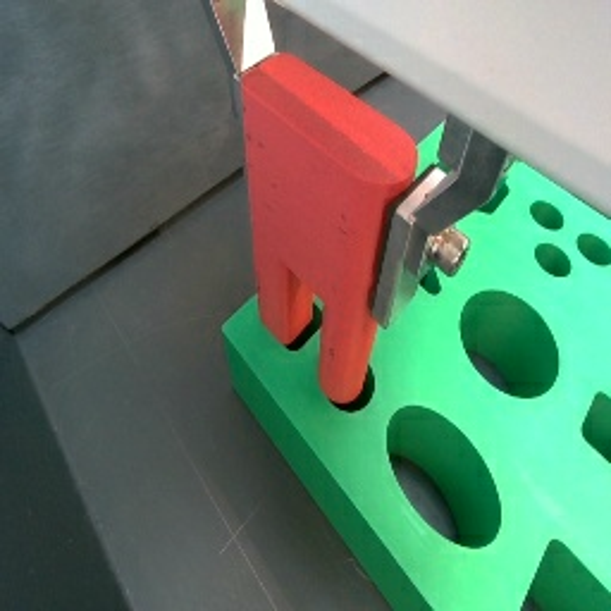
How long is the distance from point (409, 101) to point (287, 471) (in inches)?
12.85

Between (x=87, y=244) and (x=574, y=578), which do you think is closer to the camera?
(x=574, y=578)

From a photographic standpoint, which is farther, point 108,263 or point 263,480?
point 108,263

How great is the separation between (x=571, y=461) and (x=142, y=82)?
32.7 cm

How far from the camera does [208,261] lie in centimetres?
28.9

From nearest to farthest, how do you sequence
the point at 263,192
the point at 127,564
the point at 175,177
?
the point at 263,192 < the point at 127,564 < the point at 175,177

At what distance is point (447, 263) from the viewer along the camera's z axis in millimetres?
107

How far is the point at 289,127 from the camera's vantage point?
120mm

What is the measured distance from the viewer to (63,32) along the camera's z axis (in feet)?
0.839

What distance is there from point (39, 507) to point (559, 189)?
340 mm

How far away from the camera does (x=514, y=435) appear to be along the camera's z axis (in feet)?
0.579

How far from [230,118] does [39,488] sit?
247 millimetres

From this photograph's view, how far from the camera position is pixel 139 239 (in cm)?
29.6

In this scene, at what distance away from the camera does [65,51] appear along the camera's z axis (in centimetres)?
25.7

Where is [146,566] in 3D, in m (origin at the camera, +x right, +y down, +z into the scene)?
(-0.078, 0.101, 0.192)

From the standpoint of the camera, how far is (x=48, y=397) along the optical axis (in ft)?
0.766

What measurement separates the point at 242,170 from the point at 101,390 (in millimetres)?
183

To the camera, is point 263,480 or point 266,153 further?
point 263,480

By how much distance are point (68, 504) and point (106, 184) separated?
6.68 inches

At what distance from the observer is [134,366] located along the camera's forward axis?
24.5 centimetres

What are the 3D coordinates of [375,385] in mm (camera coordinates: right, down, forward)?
(39, 29, 187)

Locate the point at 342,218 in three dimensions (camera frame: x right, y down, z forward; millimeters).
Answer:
(14, -21, 119)

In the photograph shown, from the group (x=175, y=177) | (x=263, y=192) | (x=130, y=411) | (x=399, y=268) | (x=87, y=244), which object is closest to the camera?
(x=399, y=268)
